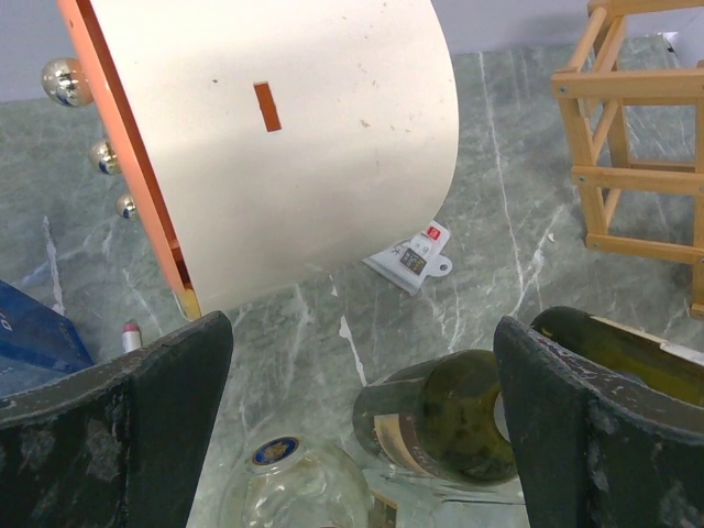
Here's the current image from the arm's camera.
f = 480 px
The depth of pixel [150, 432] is 9.9 centimeters.
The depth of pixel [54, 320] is 34.9 centimeters.
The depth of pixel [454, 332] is 46.5 centimeters.
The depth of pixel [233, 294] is 27.5 centimeters.
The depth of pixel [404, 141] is 25.5 centimeters.
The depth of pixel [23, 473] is 6.4 centimeters.
